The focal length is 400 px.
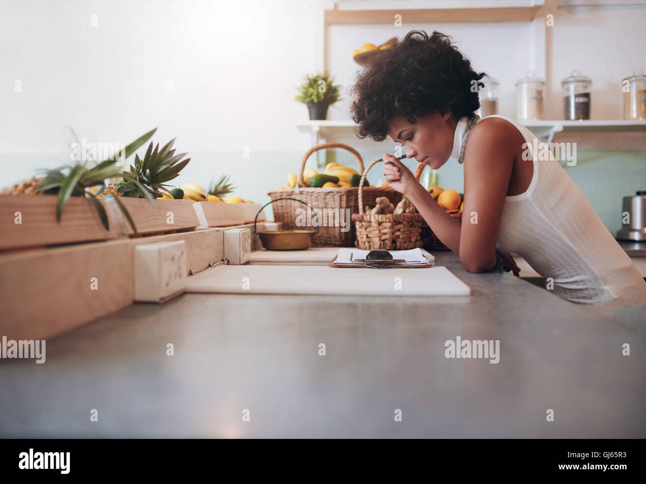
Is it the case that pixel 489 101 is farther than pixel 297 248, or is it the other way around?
pixel 489 101

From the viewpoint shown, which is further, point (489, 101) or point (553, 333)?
point (489, 101)

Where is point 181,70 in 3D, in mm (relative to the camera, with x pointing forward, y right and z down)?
(2136, -749, -909)

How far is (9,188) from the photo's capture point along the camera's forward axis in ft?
1.66

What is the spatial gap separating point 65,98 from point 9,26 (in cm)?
48

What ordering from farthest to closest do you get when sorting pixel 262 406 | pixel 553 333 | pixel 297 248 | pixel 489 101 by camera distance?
pixel 489 101, pixel 297 248, pixel 553 333, pixel 262 406

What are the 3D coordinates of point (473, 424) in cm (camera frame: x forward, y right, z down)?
(29, 11, 13)

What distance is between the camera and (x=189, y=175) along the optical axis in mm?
2158

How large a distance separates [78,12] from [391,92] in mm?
2021

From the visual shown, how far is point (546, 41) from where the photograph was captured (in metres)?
2.02

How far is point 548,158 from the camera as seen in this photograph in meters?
0.96

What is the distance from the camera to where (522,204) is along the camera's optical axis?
0.95 m

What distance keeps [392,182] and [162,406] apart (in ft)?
3.19

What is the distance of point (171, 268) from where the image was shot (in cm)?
63

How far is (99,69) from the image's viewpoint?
2.14 meters

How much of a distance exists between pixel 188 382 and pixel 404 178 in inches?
36.1

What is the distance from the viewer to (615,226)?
2.06m

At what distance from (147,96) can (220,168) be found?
0.55 meters

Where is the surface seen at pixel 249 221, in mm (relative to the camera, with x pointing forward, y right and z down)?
(1539, -281, -78)

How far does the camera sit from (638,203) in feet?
6.05

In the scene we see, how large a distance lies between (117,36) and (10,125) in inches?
29.1

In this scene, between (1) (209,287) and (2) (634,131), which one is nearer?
(1) (209,287)

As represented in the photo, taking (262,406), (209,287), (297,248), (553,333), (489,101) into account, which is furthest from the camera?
(489,101)
